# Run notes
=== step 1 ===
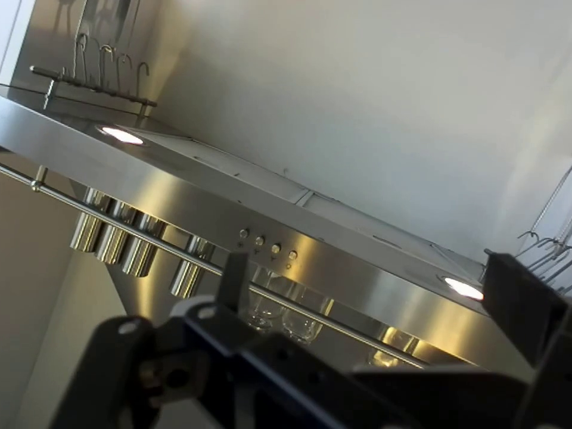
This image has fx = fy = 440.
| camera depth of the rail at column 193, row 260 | 18 inches. |
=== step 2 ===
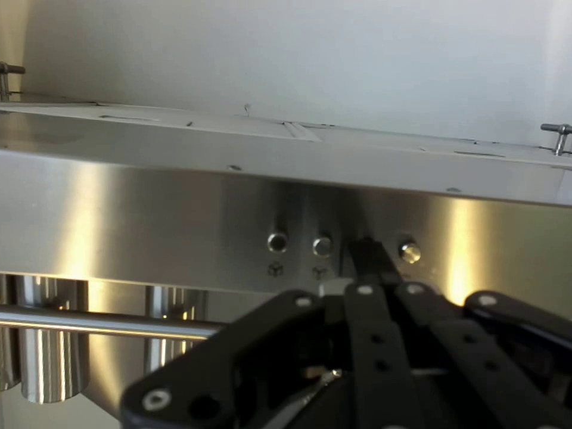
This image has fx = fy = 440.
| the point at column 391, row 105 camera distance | 24 inches. |
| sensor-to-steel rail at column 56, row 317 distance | 8 inches. |
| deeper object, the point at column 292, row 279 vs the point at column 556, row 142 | The point at column 556, row 142. |
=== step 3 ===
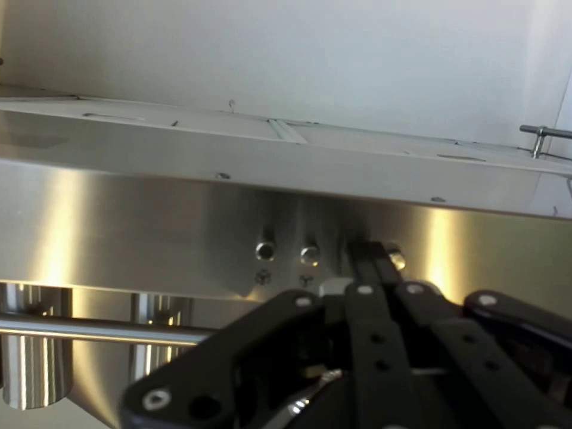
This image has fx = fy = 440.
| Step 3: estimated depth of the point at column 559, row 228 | 7 inches. |
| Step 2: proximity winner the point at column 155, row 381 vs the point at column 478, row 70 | The point at column 155, row 381. |
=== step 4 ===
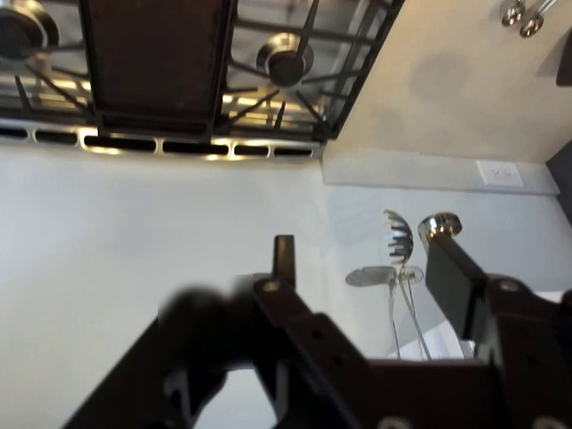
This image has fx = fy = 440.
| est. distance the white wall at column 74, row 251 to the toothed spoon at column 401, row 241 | 23 inches. |
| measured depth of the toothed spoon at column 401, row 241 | 27 inches. |
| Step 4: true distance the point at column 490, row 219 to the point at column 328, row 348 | 43 inches. |
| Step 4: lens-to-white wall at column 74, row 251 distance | 31 inches. |
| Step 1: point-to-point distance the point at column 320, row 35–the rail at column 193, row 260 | 23 inches. |
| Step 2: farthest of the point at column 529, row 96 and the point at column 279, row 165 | The point at column 529, row 96. |
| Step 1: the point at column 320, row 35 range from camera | 33 inches. |
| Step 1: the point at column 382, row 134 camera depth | 34 inches. |
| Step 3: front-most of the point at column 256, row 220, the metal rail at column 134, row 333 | The point at column 256, row 220. |
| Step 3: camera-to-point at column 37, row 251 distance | 6 inches. |
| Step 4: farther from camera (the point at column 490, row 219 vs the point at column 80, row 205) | The point at column 490, row 219. |
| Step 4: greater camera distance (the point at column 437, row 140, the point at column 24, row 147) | The point at column 437, row 140. |
